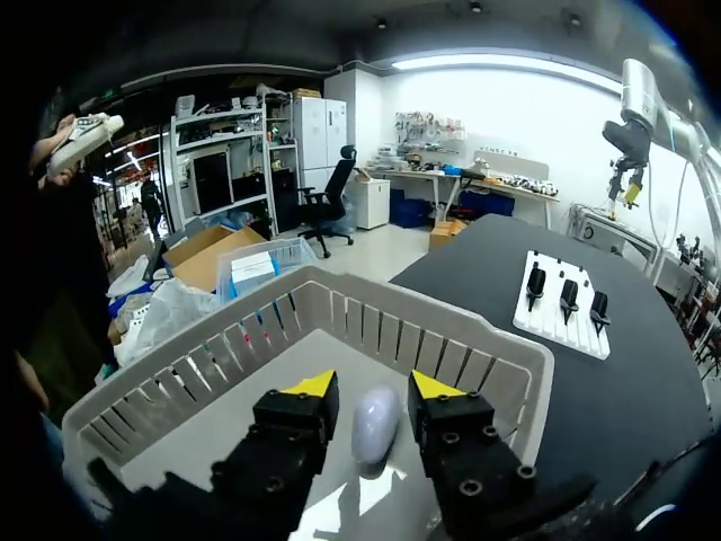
The range from the camera to the point at 504,271 is forty centimetres.
In this photo, of the earbud case at 374,423 and the box at 451,355, the more distant one is the box.
The image puts the point at 309,363 at a depth of twenty-three centimetres.
Looking at the point at 260,222 and the point at 272,347, the camera sits closer to the point at 272,347.
Between the point at 232,130 and the point at 303,157, the more distant from the lens is the point at 303,157.
The Euclidean distance from the earbud case at 374,423 to the box at 451,355 measures eight centimetres.
The camera's distance to the point at 469,97 comes out to two hundred thirty-nine centimetres.
